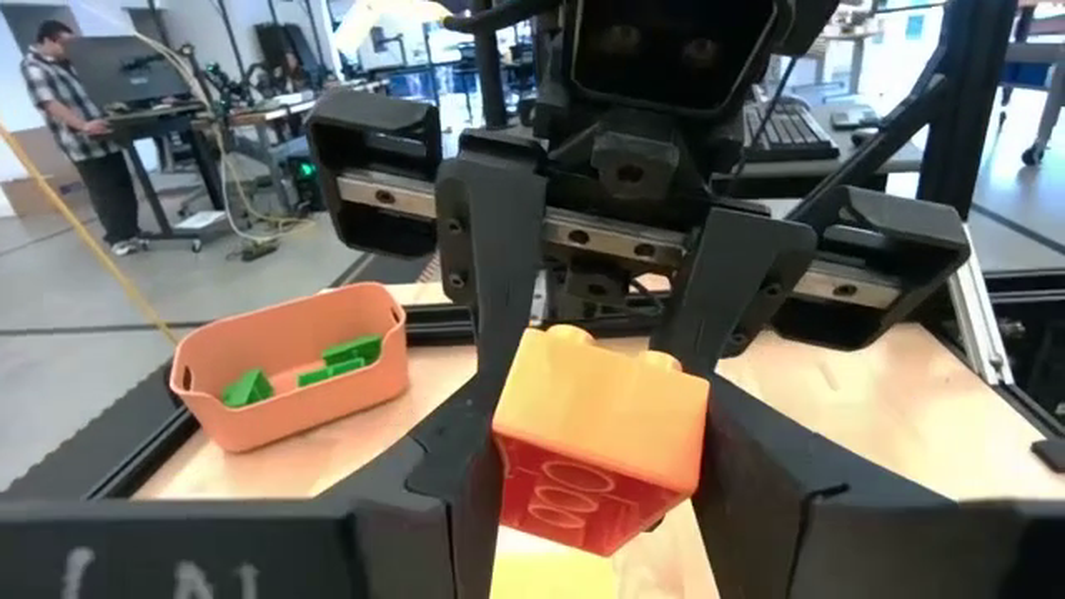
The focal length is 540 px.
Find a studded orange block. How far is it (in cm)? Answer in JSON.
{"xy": [601, 413], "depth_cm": 8.5}
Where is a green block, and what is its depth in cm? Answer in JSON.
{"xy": [363, 348], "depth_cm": 56.4}
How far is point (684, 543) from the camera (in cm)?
34.7
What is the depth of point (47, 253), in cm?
447.8
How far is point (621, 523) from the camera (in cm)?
9.8
